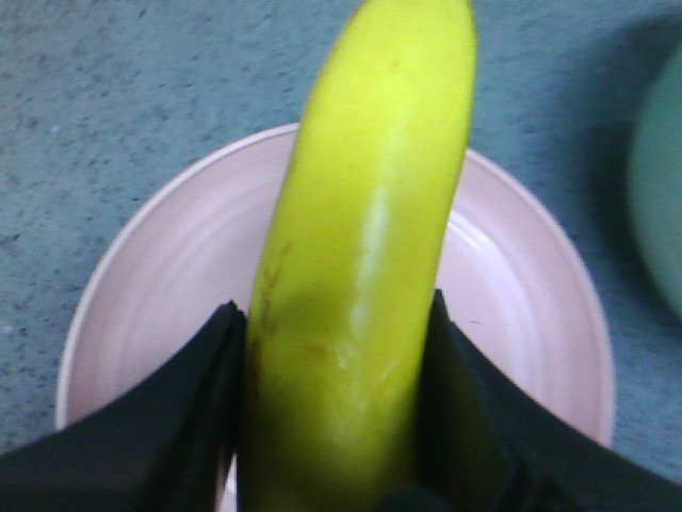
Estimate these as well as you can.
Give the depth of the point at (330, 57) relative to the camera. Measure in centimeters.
Roughly 11.2 cm.

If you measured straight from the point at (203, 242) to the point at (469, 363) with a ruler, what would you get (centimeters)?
Roughly 13.3 cm.

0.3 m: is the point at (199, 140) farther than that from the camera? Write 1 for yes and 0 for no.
0

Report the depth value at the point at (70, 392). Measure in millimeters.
Roughly 167 mm.

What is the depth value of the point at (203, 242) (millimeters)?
Roughly 202 mm.

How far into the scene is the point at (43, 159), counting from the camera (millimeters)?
Roughly 212 mm.

